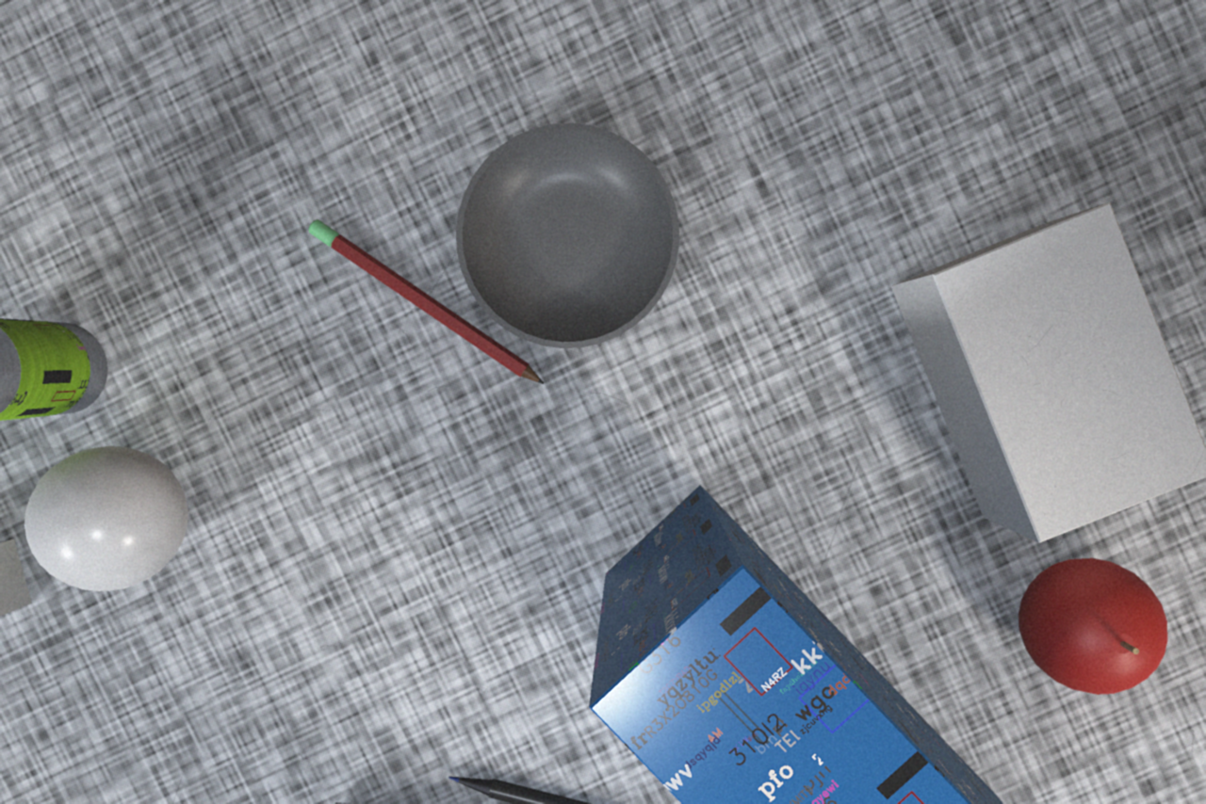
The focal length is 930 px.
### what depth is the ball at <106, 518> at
about 40.1 cm

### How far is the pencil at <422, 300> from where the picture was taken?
about 44.8 cm

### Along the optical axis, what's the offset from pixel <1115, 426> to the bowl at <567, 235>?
about 6.2 cm

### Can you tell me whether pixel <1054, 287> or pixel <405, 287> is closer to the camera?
pixel <1054, 287>

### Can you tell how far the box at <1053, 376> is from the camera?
about 38.5 cm

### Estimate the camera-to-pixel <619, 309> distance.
about 44.0 cm

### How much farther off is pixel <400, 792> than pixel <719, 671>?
about 18.8 cm

